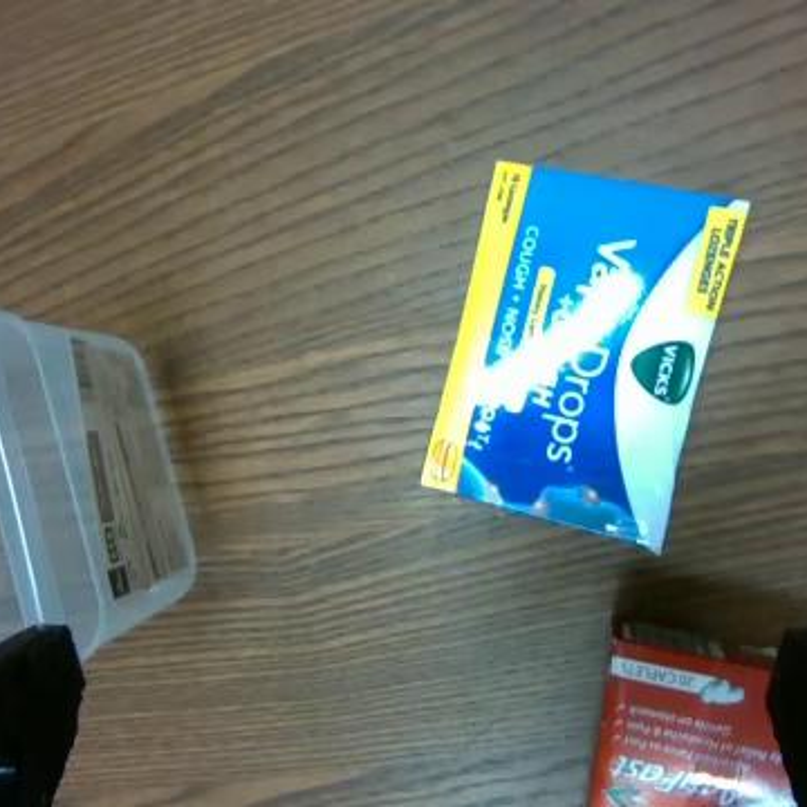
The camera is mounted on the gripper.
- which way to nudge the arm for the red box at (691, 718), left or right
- Right
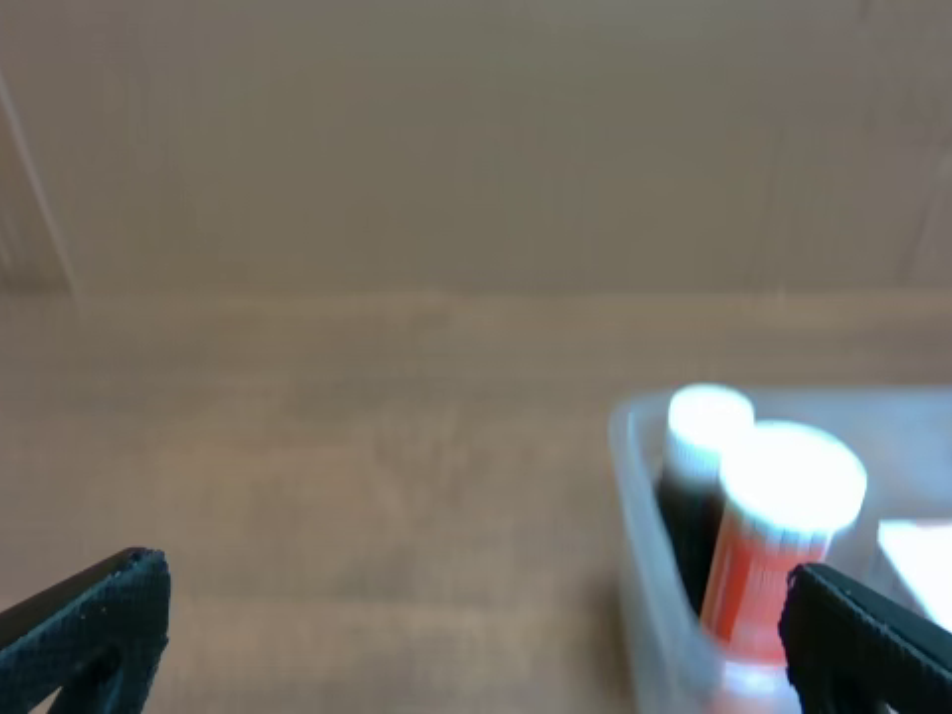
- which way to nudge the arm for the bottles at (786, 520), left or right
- Right
